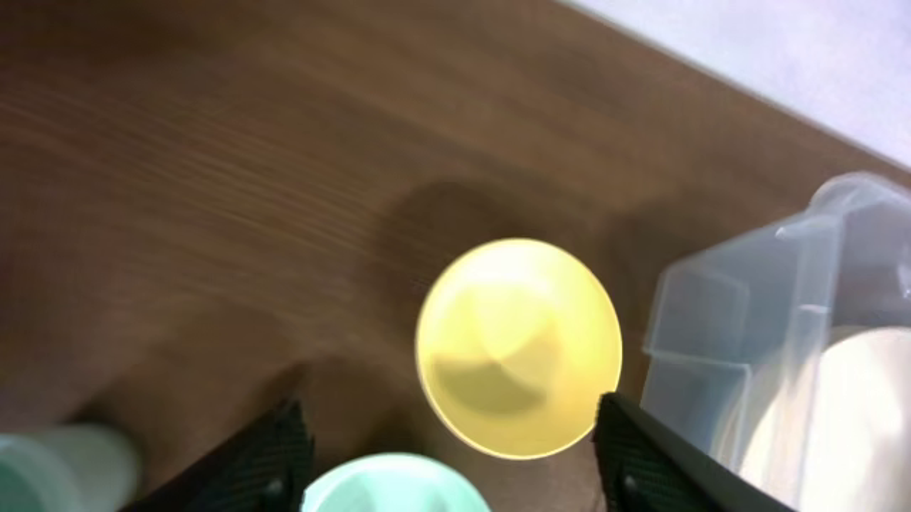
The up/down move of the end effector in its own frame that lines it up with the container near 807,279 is 3 cm down.
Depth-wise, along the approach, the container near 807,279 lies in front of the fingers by 11 cm.
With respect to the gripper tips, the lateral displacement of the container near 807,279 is 16 cm to the right.
